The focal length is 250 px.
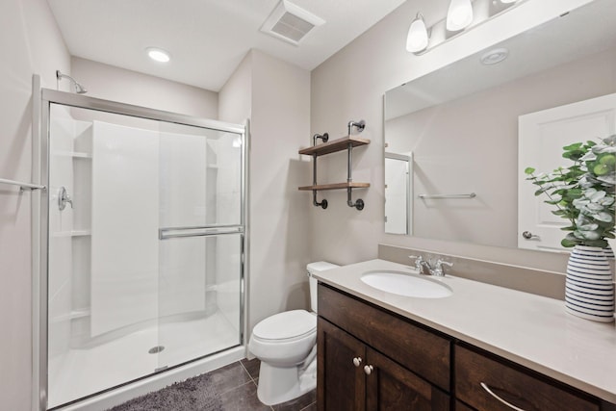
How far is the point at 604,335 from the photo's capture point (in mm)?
669

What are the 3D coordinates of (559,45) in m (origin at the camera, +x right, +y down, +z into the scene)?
(0.97, -0.61, 0.95)

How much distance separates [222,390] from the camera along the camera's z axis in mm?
1587

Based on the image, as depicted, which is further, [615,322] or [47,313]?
[47,313]

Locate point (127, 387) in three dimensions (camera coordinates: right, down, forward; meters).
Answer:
(-1.11, 1.12, 1.52)

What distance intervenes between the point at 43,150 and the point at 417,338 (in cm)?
204

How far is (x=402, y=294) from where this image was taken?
1.26 meters

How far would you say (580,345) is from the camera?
63 cm

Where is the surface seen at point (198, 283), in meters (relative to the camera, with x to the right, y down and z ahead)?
(-0.97, 0.69, 2.19)

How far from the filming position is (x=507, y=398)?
61cm

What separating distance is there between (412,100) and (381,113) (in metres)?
0.21

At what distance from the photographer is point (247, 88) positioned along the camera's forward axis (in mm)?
2002

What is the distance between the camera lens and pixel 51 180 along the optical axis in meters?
1.45

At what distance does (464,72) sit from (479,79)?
0.30 feet

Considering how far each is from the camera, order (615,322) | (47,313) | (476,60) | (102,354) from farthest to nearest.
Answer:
(102,354) → (47,313) → (476,60) → (615,322)

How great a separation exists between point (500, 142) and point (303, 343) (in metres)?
1.46

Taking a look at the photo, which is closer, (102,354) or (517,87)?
(517,87)

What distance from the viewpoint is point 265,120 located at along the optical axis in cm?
200

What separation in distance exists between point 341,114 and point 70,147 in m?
2.01

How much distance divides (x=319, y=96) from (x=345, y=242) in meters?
1.27

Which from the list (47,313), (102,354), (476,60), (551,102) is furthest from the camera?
(102,354)

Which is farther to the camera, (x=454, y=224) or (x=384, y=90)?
(x=384, y=90)

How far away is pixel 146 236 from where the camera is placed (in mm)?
2148
